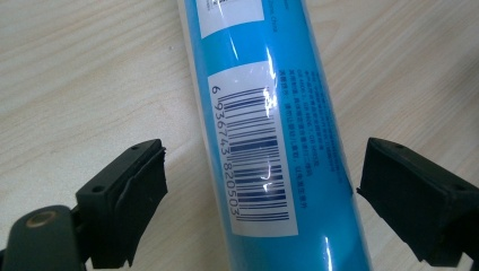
Where would the blue tube be in the camera's coordinate system (x right, y down, z forward)? Give x, y, z in inches.
0.7, 1.2, 3.2
The camera defines the axes x right, y down, z forward. What's the position of the white barcode label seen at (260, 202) relative to it in inches?
0.3, 0.9, 3.3
